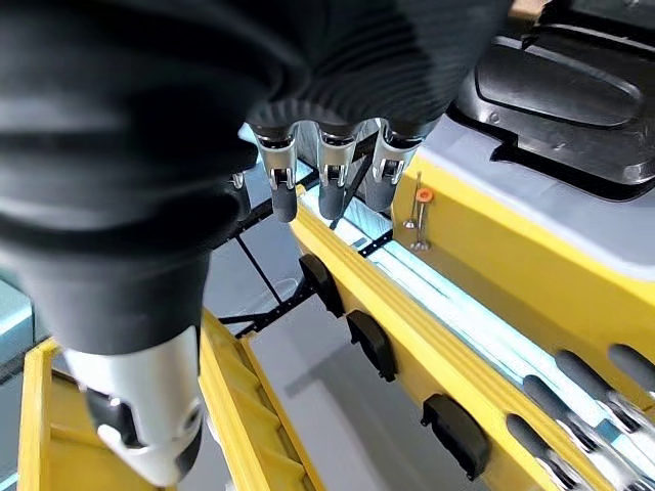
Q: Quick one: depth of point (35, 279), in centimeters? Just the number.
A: 4.8
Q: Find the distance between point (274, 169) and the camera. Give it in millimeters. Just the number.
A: 166
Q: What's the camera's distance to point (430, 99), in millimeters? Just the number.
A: 76
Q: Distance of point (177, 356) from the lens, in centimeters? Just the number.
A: 6.6
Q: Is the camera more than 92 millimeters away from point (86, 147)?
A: No.
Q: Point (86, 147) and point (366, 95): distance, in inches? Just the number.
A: 2.2
